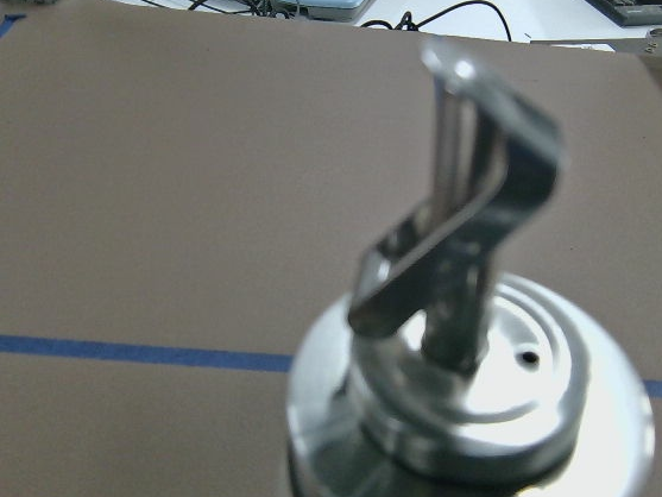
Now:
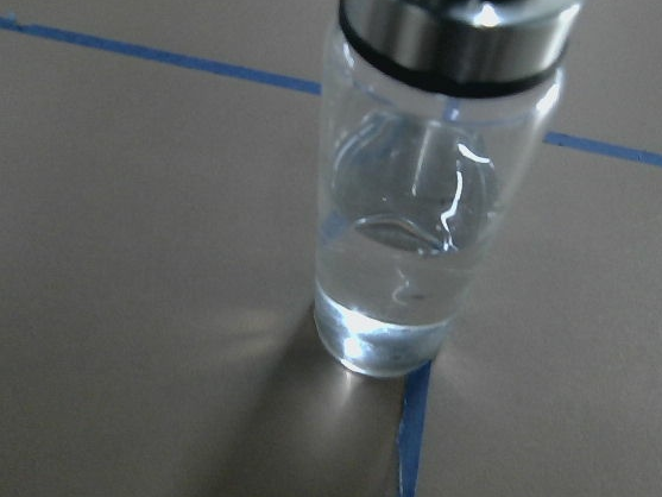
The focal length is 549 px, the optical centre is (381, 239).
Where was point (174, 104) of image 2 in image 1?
[140, 421]
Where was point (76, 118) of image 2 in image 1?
[20, 467]
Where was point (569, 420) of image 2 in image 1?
out of view
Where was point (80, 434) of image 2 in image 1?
out of view
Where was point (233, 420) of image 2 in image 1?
out of view
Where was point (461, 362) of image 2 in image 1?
out of view
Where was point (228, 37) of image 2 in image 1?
[197, 312]
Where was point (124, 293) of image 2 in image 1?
out of view
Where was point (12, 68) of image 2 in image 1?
out of view
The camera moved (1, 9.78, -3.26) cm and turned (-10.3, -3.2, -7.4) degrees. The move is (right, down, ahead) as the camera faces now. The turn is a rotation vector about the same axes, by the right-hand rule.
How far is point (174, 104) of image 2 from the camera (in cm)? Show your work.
Same point in image 1: (140, 421)
Lens distortion: small
With the camera's turn undone = (140, 421) rotated by (10.3, 3.2, 7.4) degrees = (170, 286)
Shift in y = 286 - 104 = 182 px
Pixels from centre = 286 - 239 = 47 px
Depth = (focal length * move down - pixels from centre * move ahead) / shift = (549 * 9.78 - 47 * (-3.26)) / 182 = (5369.22 - (-153.22)) / 182 = 5522.44 / 182 = 30.3 cm
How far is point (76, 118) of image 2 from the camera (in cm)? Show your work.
Same point in image 1: (20, 467)
Lens distortion: small
With the camera's turn undone = (20, 467) rotated by (10.3, 3.2, 7.4) degrees = (60, 311)
Shift in y = 311 - 118 = 193 px
Pixels from centre = 311 - 239 = 72 px
Depth = (focal length * move down - pixels from centre * move ahead) / shift = (549 * 9.78 - 72 * (-3.26)) / 193 = (5369.22 - (-234.72)) / 193 = 5603.94 / 193 = 29.0 cm
